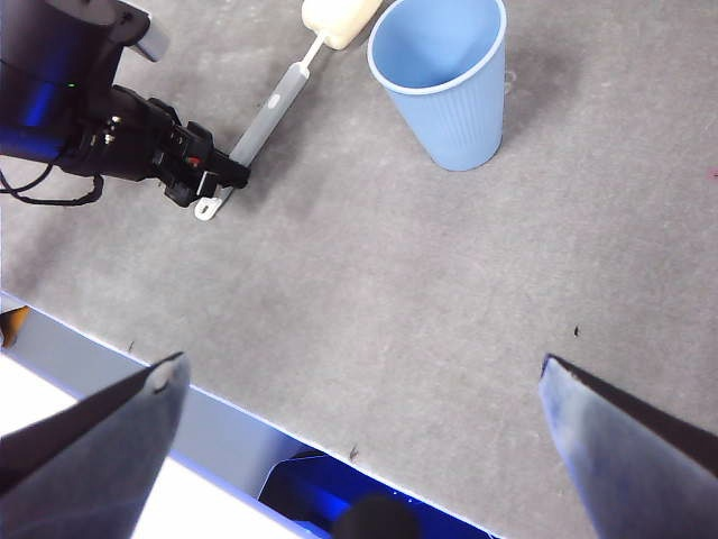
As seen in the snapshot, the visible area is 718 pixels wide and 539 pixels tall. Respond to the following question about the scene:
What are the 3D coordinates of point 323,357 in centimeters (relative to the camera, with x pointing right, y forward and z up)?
(-3.2, 36.5, -6.5)

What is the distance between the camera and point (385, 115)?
1.389ft

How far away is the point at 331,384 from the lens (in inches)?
14.01

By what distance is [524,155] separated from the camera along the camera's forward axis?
36.7 cm

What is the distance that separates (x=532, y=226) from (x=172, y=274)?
0.981 feet

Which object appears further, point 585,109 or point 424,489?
point 585,109

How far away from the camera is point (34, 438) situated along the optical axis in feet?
0.277

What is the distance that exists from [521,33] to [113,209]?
401mm

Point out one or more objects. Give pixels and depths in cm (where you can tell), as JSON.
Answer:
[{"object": "brush", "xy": [275, 107], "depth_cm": 44.7}, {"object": "cup", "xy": [443, 79]}]

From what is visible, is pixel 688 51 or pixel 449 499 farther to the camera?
pixel 688 51

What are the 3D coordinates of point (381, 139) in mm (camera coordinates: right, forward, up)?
(12, 416, 106)

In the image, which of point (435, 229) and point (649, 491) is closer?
point (649, 491)

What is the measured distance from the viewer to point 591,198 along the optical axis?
34.0cm

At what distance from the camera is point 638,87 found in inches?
14.00

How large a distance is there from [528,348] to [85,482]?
27.8cm

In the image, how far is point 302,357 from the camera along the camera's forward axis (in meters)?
0.371

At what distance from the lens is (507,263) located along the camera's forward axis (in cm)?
34.4

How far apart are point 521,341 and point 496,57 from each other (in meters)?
0.171
